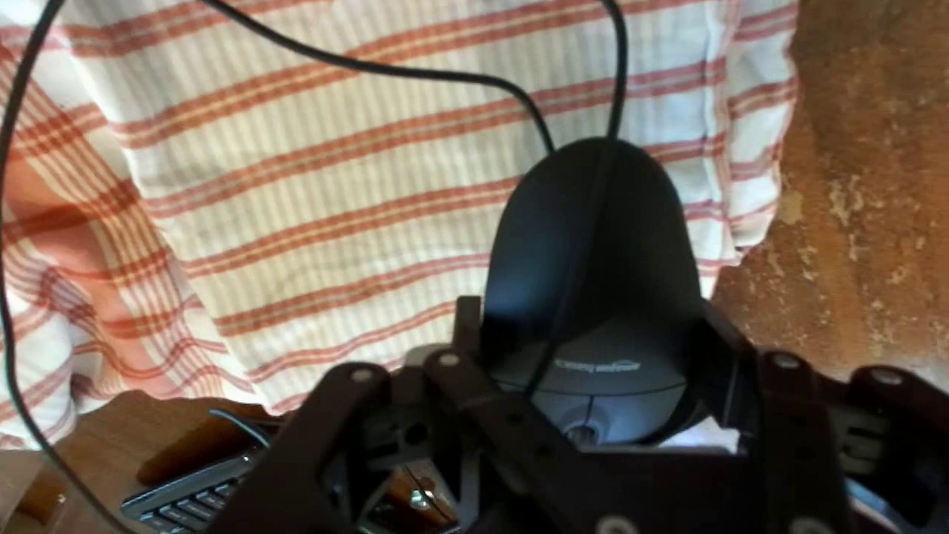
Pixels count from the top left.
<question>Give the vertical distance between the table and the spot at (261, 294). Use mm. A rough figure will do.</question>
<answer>34</answer>
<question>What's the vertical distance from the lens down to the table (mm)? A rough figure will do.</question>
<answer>212</answer>
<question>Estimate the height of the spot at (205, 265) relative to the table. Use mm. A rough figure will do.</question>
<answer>35</answer>
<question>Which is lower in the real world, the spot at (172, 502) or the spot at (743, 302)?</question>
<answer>spot at (743, 302)</answer>
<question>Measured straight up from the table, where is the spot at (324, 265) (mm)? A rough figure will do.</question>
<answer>28</answer>
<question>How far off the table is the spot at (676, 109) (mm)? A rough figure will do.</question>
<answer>20</answer>
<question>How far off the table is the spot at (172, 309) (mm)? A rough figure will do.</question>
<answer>34</answer>
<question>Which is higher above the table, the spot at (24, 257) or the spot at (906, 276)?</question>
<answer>spot at (24, 257)</answer>
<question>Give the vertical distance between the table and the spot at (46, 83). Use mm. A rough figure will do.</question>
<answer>24</answer>
